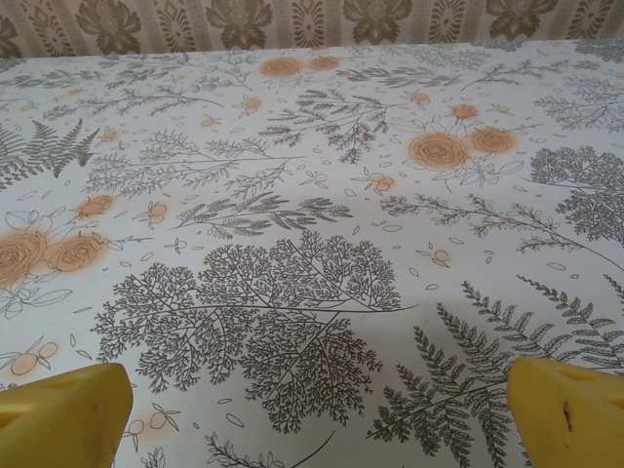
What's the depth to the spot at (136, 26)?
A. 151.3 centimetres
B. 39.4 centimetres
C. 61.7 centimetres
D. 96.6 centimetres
B.
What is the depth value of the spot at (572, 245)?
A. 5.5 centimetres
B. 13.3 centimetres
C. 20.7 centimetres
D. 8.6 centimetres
C.
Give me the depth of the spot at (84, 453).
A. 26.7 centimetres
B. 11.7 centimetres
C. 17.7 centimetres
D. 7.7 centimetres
D.
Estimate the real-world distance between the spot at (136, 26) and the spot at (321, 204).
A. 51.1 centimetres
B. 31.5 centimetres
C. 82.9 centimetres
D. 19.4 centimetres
B.
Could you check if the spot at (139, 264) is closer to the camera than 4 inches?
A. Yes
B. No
B.
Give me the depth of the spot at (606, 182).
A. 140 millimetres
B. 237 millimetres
B.
